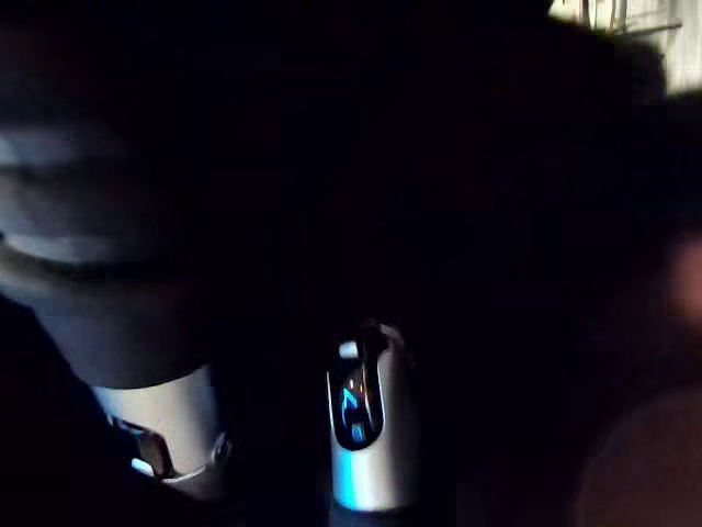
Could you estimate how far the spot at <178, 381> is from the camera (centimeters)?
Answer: 6.3 centimeters
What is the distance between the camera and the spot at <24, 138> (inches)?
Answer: 1.7 inches
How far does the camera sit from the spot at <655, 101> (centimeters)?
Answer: 14.9 centimeters
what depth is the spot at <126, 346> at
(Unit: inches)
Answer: 2.2 inches
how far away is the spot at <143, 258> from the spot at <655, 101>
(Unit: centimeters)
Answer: 21.5 centimeters
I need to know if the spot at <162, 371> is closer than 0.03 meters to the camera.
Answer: no
